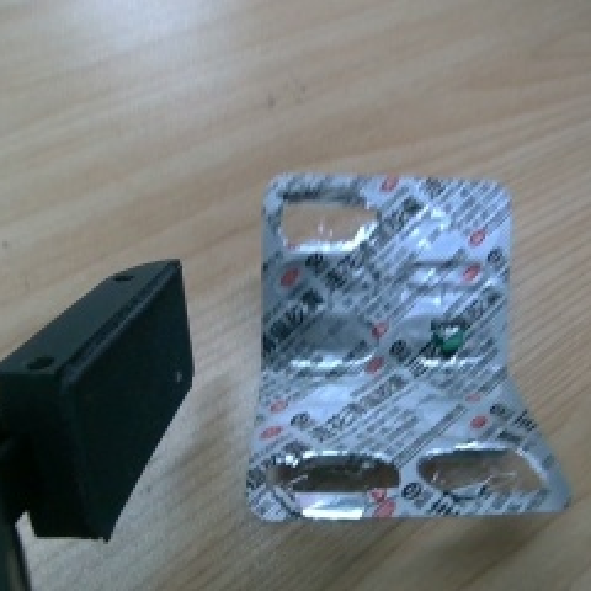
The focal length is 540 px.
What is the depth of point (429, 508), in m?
0.089
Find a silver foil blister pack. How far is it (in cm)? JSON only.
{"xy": [387, 353], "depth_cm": 12.2}
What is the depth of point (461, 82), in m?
0.175
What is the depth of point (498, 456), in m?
0.100
